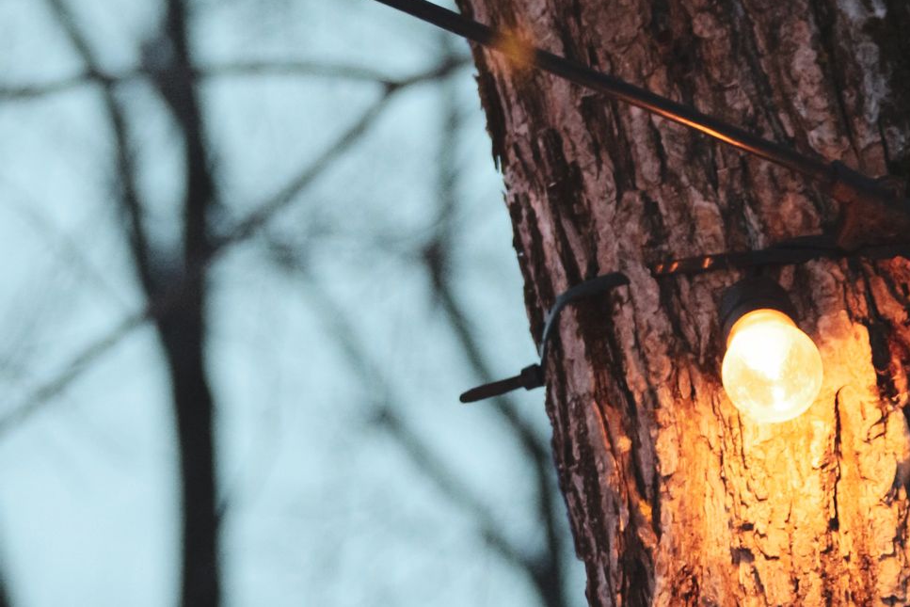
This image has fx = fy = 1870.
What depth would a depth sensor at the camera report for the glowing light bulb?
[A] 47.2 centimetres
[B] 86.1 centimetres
[B]
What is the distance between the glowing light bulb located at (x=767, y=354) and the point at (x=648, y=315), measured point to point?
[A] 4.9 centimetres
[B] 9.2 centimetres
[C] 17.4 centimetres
[B]
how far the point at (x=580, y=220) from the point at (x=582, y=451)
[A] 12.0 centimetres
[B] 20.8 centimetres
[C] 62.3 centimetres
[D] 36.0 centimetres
[A]
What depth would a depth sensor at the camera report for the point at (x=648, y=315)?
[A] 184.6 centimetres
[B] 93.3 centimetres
[B]
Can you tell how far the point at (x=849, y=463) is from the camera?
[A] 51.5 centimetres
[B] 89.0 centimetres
[B]
